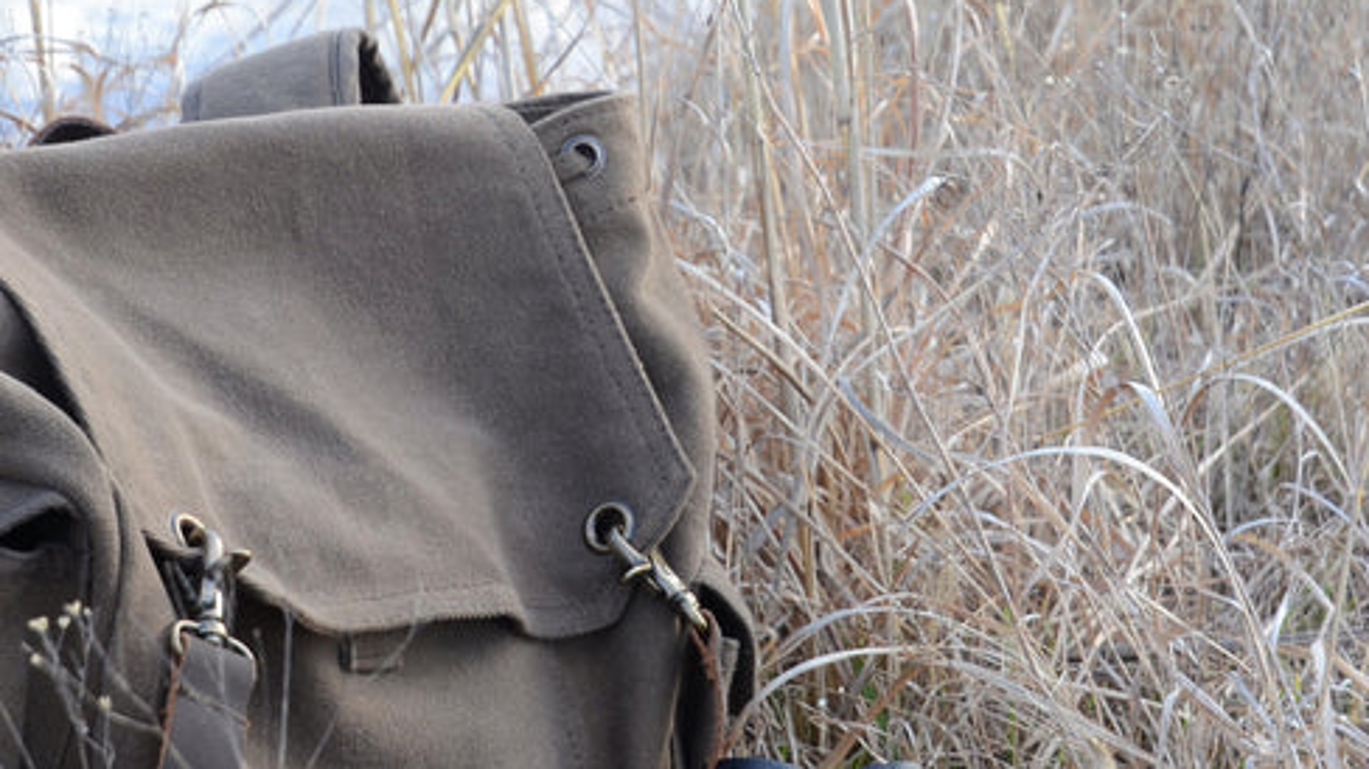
Prompt: What is the depth value of the metal clasp at <208, 585> in cm?
Response: 96.5

